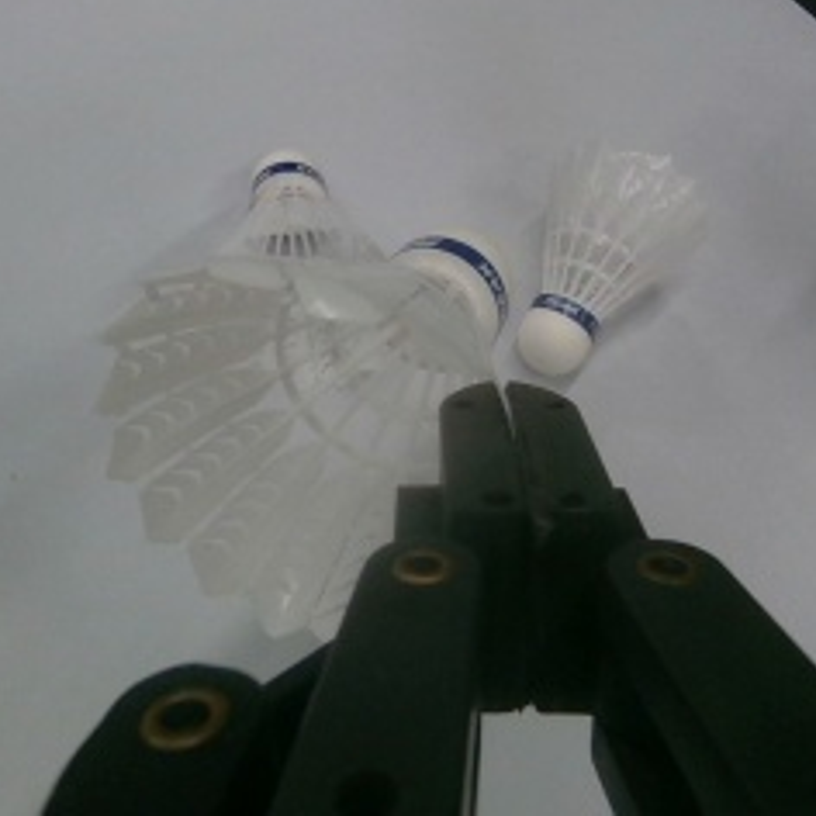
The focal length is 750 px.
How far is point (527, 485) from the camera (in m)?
0.088
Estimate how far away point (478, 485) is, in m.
0.087
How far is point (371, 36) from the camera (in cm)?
32.3
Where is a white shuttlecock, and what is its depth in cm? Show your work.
Pixel: (624, 223)
Edge pixels: (533, 303), (672, 164)
Span in the image = sqrt((672 - 533)^2 + (303 - 164)^2) = 197 px
Real span: about 6.7 cm
Depth = focal length * real span / span in the image = 750 * 6.7 / 197 = 25.5 cm
